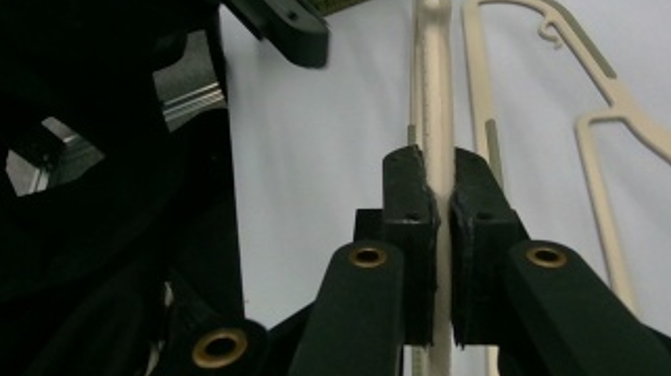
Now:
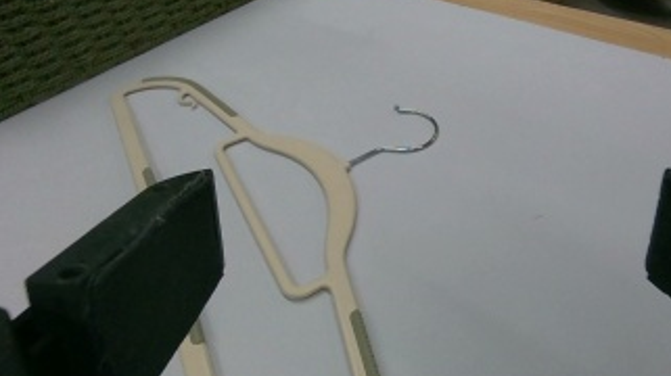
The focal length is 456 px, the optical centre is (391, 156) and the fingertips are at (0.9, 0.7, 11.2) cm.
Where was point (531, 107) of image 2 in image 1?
out of view
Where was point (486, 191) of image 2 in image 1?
out of view
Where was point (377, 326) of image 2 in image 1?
out of view
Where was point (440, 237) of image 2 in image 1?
out of view
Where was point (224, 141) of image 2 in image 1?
[592, 112]
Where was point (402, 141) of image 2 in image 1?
out of view
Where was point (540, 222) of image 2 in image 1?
out of view
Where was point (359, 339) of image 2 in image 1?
out of view
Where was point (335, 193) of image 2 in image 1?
out of view
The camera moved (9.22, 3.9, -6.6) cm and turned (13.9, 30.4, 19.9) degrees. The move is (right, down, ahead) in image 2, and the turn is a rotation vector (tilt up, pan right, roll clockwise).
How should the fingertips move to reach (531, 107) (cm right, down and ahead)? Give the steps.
Same point in image 1: out of view, so can't triangulate
Depth ≈ 34.6 cm
Right of the camera = (x - centre x) × depth / focal length = (531 - 391) × 34.6 / 456 = 10.6 cm
Down from the camera = (y - centre y) × depth / focal length = (107 - 156) × 34.6 / 456 = -3.7 cm
Offset = (right, down, depth) - fingertips = (10.6, -3.7, 34.6) - (0.9, 0.7, 11.2) = (9.7, -4.4, 23.4) cm
Between the fingers? no
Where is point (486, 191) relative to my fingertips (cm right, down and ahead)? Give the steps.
Same point in image 1: out of view, so can't triangulate
Depth ≈ 28.8 cm
Right of the camera = (x - centre x) × depth / focal length = (486 - 391) × 28.8 / 456 = 6.0 cm
Down from the camera = (y - centre y) × depth / focal length = (191 - 156) × 28.8 / 456 = 2.2 cm
Offset = (right, down, depth) - fingertips = (6.0, 2.2, 28.8) - (0.9, 0.7, 11.2) = (5.1, 1.5, 17.6) cm
Between the fingers? no
